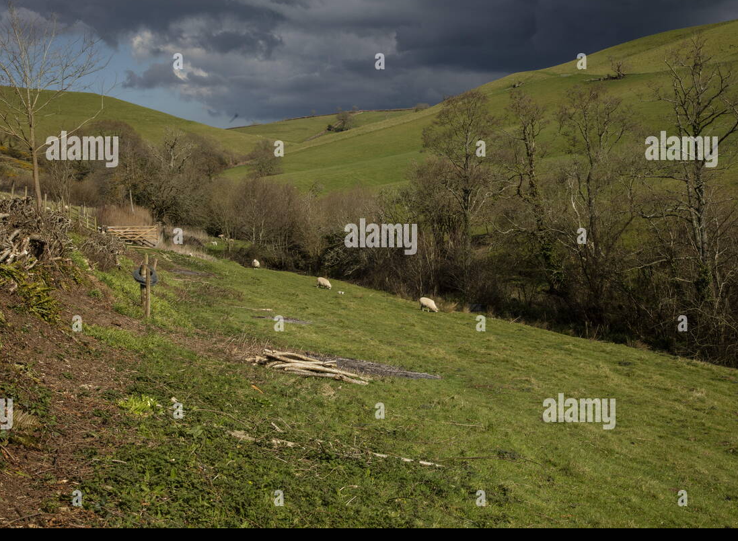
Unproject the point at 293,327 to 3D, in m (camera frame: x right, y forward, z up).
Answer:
(-3.24, 22.55, -2.46)

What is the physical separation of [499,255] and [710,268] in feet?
54.2

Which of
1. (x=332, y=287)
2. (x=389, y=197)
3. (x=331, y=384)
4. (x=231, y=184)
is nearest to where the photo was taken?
(x=331, y=384)

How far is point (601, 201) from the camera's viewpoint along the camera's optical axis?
38.8 meters

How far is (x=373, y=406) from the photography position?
14067mm

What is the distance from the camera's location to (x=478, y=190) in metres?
44.9

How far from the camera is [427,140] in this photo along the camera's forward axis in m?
45.9

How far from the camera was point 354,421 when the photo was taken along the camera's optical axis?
1269cm

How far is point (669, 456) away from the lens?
46.6ft

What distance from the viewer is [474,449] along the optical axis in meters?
12.2

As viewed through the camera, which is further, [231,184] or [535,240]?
[231,184]

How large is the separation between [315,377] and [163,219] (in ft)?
162

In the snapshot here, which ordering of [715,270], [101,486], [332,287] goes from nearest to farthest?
[101,486] → [715,270] → [332,287]

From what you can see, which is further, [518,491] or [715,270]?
[715,270]

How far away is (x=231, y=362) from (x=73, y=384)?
575 cm

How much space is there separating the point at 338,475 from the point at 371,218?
4492 centimetres

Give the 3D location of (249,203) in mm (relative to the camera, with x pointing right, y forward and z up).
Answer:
(-14203, 62207, 7923)

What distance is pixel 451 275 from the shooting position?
4494 cm

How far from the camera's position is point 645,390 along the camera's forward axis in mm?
21518

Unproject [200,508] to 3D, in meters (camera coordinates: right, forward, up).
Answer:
(-2.29, 7.13, -3.23)

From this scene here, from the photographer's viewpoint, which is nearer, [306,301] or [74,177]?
[306,301]

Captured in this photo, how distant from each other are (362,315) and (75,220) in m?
16.9

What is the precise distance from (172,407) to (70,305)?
19.0ft
